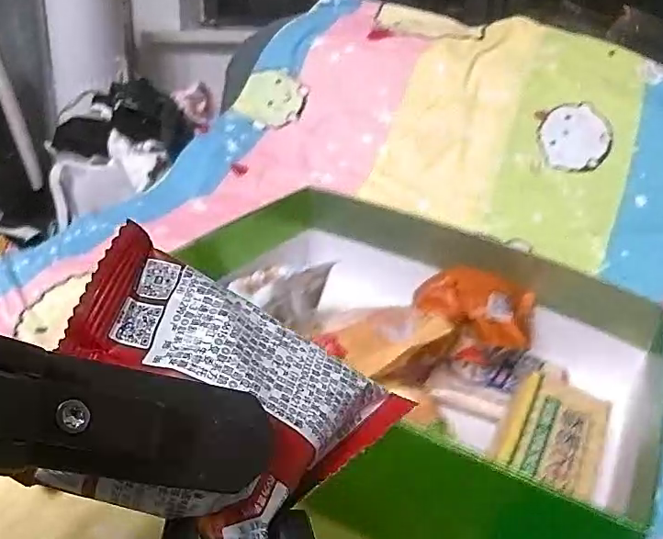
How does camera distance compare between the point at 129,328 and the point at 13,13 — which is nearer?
the point at 129,328

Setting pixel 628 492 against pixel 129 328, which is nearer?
pixel 129 328

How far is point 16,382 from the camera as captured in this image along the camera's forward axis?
0.061 m

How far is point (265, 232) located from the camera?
1.263ft

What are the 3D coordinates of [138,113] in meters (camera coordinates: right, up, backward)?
(-0.224, 0.197, -0.643)

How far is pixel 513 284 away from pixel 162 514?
0.980 ft

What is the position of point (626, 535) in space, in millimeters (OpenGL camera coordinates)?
(107, -84, -161)

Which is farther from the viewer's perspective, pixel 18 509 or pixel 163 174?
pixel 163 174

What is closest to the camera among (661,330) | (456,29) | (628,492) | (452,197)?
(628,492)

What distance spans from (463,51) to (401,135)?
0.400ft

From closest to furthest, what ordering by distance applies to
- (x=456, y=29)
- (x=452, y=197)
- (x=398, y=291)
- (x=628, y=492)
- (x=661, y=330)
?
1. (x=628, y=492)
2. (x=661, y=330)
3. (x=398, y=291)
4. (x=452, y=197)
5. (x=456, y=29)

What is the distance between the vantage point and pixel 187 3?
123.1 centimetres

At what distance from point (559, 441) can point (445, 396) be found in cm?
7.2

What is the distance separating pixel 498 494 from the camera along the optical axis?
7.34 inches

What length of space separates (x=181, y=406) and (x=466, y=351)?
269mm

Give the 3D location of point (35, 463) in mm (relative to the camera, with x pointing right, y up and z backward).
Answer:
(-41, -26, -67)

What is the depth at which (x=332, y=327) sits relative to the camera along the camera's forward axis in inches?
11.73

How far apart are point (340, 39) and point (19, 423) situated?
2.048ft

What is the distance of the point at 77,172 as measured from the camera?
0.646 metres

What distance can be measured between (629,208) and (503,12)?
28.93 inches

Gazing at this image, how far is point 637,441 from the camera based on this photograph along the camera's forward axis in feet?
0.840

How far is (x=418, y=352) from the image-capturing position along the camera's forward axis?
0.291 m

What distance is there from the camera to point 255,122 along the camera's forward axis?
2.006 feet
